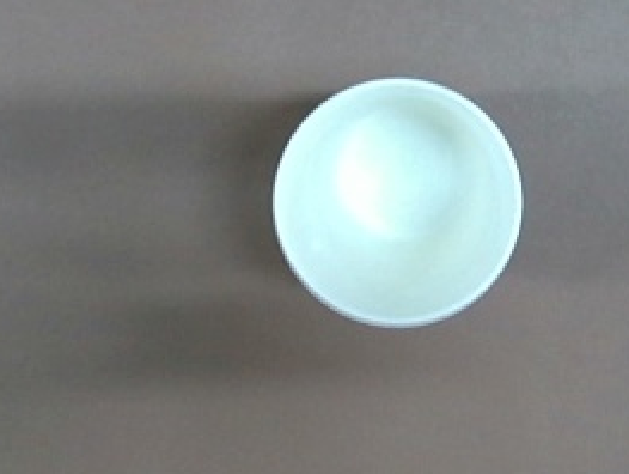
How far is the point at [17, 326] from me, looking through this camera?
389 mm
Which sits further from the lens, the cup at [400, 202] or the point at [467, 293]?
the cup at [400, 202]
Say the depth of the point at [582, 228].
358 mm
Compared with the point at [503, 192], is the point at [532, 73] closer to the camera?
no
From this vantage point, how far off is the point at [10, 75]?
372 mm
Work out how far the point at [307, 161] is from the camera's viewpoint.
312 mm
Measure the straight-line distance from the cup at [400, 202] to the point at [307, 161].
63 mm
